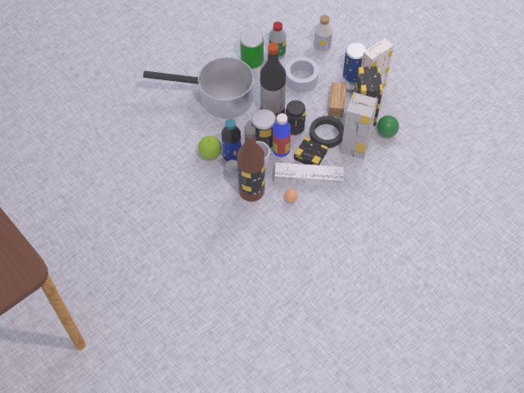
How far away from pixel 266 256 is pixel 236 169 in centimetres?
29.0

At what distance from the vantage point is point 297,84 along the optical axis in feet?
8.250

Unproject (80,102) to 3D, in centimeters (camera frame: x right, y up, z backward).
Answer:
(-57.1, 29.5, -252.9)

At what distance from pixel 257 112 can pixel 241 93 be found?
19.5cm

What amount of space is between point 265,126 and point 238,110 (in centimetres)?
16.5

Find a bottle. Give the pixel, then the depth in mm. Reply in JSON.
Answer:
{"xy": [273, 83], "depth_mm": 2326}

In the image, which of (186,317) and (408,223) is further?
(408,223)

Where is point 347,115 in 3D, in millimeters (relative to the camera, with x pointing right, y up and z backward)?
(241, 229, -2260)

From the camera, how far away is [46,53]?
2.635 meters

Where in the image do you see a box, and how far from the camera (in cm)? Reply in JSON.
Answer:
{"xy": [310, 152], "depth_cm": 238.9}

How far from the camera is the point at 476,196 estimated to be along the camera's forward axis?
7.684 feet

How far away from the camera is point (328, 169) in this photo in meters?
2.351

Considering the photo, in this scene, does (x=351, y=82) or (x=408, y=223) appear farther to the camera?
(x=351, y=82)

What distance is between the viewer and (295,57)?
255.7cm

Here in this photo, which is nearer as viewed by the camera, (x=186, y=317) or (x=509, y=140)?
(x=186, y=317)

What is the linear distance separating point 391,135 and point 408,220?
28.0 cm

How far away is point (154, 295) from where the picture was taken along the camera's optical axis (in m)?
2.184

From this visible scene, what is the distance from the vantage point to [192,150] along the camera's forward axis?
95.76 inches

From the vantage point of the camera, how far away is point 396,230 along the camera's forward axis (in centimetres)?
228.4
